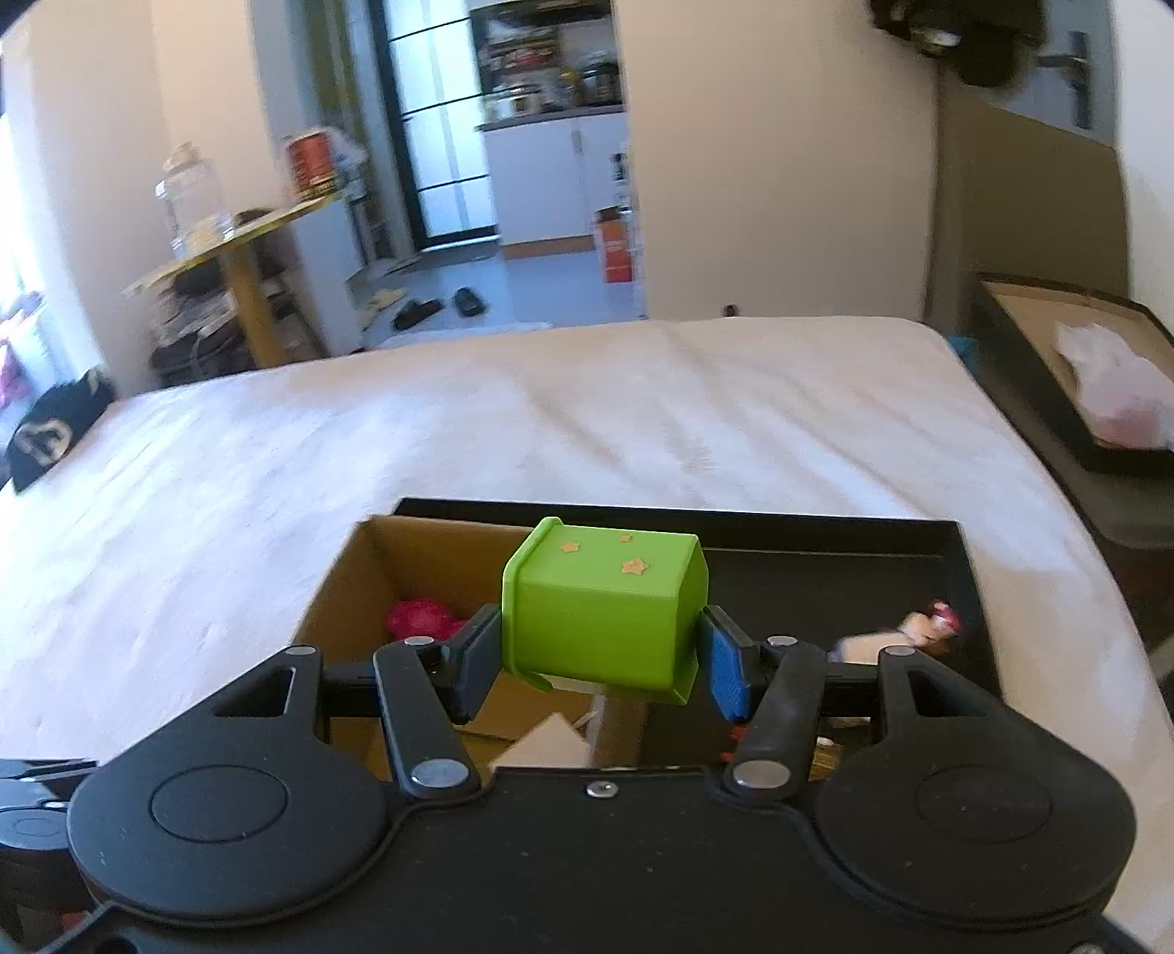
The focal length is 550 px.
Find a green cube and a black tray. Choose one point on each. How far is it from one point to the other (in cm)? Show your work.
Green cube: pixel (596, 604), depth ≈ 11.8 cm
Black tray: pixel (817, 581), depth ≈ 32.0 cm
Difference across the image ≈ 13.9 cm
Depth difference = 32.0 − 11.8 = 20.2 cm
Straight-line distance = √(difference across the image² + depth difference²) = √(13.9² + 20.2²) = 24.5 cm
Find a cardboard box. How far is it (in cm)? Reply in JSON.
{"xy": [393, 558], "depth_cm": 28.0}
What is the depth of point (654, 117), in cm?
118.1
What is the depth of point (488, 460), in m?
0.475
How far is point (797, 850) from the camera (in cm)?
4.4
